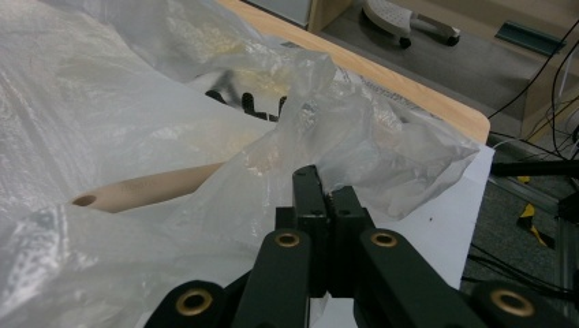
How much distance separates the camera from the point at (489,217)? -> 104.9 cm
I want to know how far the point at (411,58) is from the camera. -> 160.1 cm
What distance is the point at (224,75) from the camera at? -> 34.9 cm
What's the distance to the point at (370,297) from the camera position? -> 6.4 cm
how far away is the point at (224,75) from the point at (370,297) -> 32.8 cm
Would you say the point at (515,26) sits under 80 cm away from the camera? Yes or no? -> no
